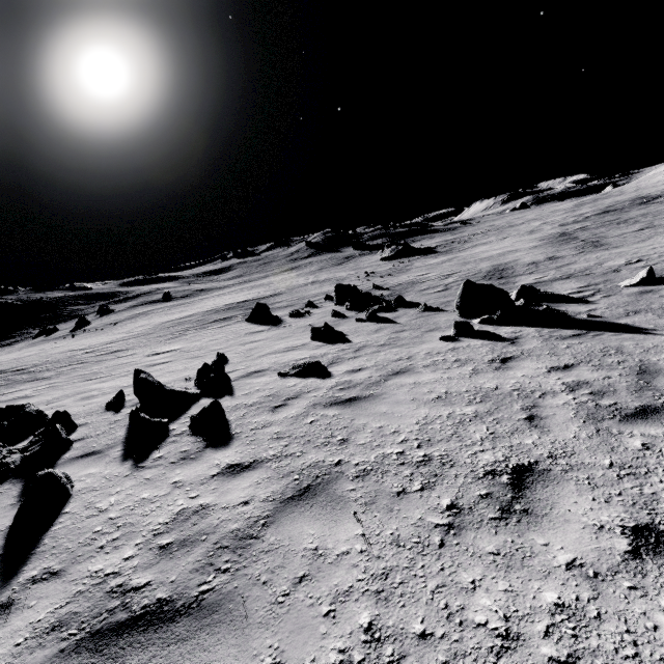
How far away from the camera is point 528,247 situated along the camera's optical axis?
94.2ft

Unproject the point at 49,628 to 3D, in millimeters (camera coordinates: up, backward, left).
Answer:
(-2204, -2471, 2104)

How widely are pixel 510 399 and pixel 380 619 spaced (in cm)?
392

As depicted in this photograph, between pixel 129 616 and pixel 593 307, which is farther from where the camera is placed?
pixel 593 307

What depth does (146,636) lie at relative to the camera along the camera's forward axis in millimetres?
2309

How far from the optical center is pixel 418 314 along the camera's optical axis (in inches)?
541

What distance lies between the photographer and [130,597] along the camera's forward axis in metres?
2.64

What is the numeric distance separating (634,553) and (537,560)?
673 millimetres

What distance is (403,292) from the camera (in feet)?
69.0

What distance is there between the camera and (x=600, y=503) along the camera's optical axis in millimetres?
2893

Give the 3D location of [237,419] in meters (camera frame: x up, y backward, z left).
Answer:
(-1.57, -5.95, 1.70)

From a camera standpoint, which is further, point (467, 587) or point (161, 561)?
point (161, 561)

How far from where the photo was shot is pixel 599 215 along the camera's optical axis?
41125 mm

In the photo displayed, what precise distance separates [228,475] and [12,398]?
12440 mm

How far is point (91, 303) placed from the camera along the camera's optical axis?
70.2m

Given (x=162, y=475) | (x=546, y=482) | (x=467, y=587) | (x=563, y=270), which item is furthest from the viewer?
(x=563, y=270)

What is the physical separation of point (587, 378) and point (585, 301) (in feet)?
23.1

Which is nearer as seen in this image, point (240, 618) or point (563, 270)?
point (240, 618)

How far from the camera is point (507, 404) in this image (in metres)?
5.01

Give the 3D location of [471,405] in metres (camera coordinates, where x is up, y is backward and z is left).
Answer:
(-1.14, -5.15, -2.17)

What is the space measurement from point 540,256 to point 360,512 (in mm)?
25293

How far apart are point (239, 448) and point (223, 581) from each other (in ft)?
7.36

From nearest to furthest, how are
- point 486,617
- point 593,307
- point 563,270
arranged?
point 486,617 < point 593,307 < point 563,270
